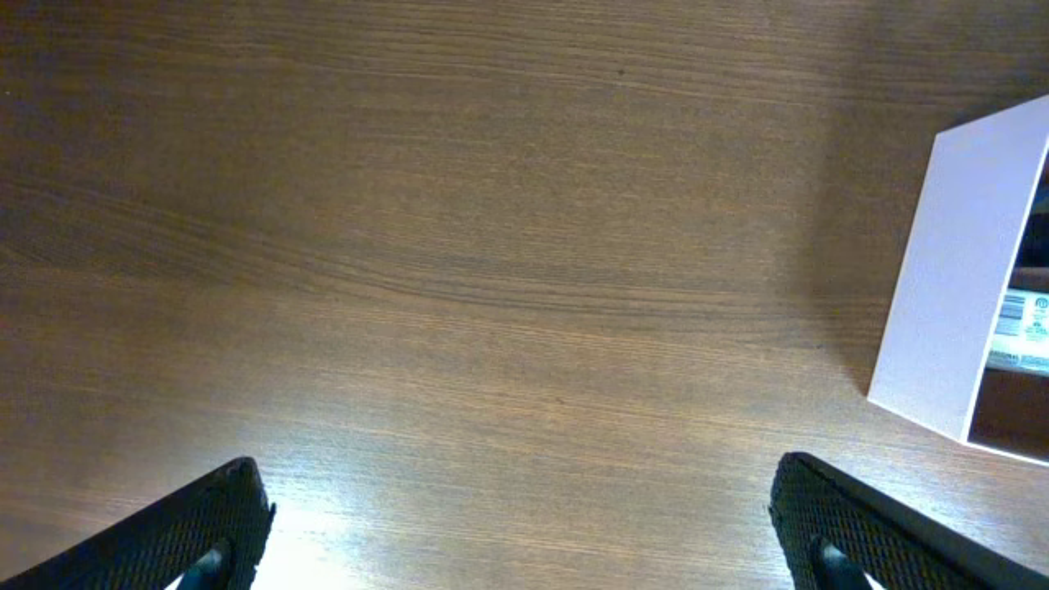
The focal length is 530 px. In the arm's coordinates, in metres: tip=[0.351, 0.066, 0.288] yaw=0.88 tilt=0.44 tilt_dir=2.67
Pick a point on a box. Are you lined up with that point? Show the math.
Box: pixel (953, 403)
Spot straight below the gripper: (566, 331)
Error right in the picture ~ 0.218 m
Error up in the picture ~ -0.030 m
Picture right, in the arm's axes = (cos(yaw), sin(yaw)) = (cos(0.88), sin(0.88)) = (0.637, 0.771)
Picture up, in the arm's axes = (-sin(yaw), cos(yaw)) = (-0.771, 0.637)
Move = error right * picture right + error up * picture up = 0.218 * (0.637, 0.771) + (-0.030) * (-0.771, 0.637) = (0.162, 0.149) m
Goal = tip + move = (0.351, 0.066) + (0.162, 0.149) = (0.513, 0.215) m
Distance to move = sqrt(0.162**2 + 0.149**2) = 0.220 m
Lined up (within 0.02 m)? 0.220 >= 0.02, so no
